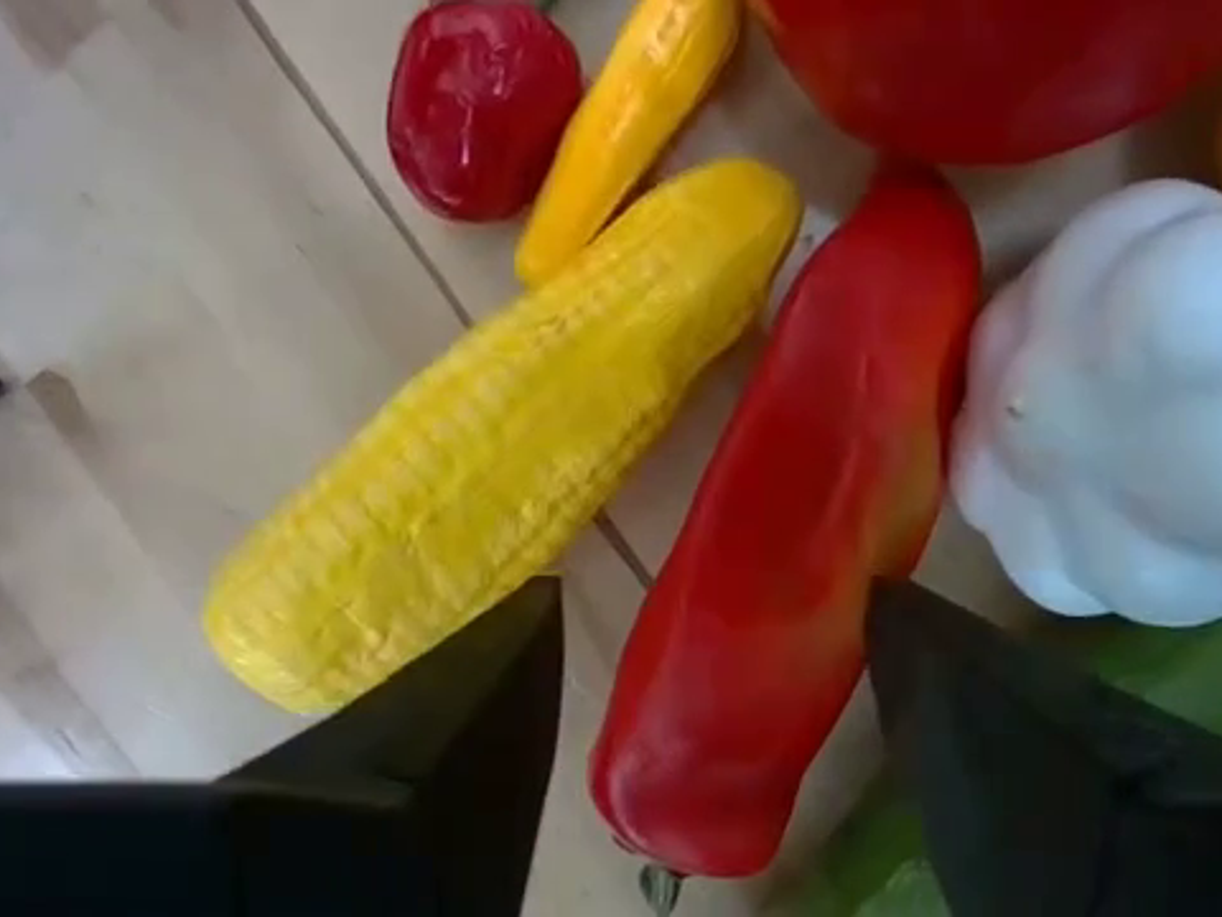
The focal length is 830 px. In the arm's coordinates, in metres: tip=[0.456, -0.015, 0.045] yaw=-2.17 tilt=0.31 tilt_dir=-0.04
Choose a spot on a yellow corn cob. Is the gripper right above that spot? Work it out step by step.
Yellow corn cob: pixel (464, 487)
Where the gripper would land: (728, 584)
Gap right in the image ≈ -0.040 m
Gap up in the image ≈ 0.014 m
Image right, in the arm's axes = (cos(yaw), sin(yaw)) = (cos(-2.17), sin(-2.17)) = (-0.564, -0.826)
Image up, in the arm's axes = (-sin(yaw), cos(yaw)) = (0.826, -0.564)
Move = gap right × image right + gap up × image up = -0.040 × (-0.564, -0.826) + 0.014 × (0.826, -0.564) = (0.034, 0.025) m
Target = tip + move = (0.456, -0.015) + (0.034, 0.025) = (0.490, 0.010) m
Distance to move = √(0.034² + 0.025²) = 0.042 m
Lined up (within 0.02 m)? 0.042 ≥ 0.02, so no
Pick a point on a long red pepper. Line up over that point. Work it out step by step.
Long red pepper: pixel (821, 492)
Where the gripper would land: (728, 584)
Gap right in the image ≈ 0.013 m
Gap up in the image ≈ 0.014 m
Image right, in the arm's axes = (cos(yaw), sin(yaw)) = (cos(-2.17), sin(-2.17)) = (-0.564, -0.826)
Image up, in the arm's axes = (-sin(yaw), cos(yaw)) = (0.826, -0.564)
Move = gap right × image right + gap up × image up = 0.013 × (-0.564, -0.826) + 0.014 × (0.826, -0.564) = (0.004, -0.019) m
Target = tip + move = (0.456, -0.015) + (0.004, -0.019) = (0.460, -0.034) m
Distance to move = √(0.004² + (-0.019)²) = 0.019 m
Lined up before the move (within 0.02 m)? 0.019 < 0.02, so yes
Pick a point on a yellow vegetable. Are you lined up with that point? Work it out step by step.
Yellow vegetable: pixel (668, 52)
Where the gripper would land: (728, 584)
Gap right in the image ≈ -0.011 m
Gap up in the image ≈ 0.082 m
Image right, in the arm's axes = (cos(yaw), sin(yaw)) = (cos(-2.17), sin(-2.17)) = (-0.564, -0.826)
Image up, in the arm's axes = (-sin(yaw), cos(yaw)) = (0.826, -0.564)
Move = gap right × image right + gap up × image up = -0.011 × (-0.564, -0.826) + 0.082 × (0.826, -0.564) = (0.074, -0.037) m
Target = tip + move = (0.456, -0.015) + (0.074, -0.037) = (0.530, -0.052) m
Distance to move = √(0.074² + (-0.037)²) = 0.083 m
Lined up (within 0.02 m)? 0.083 ≥ 0.02, so no
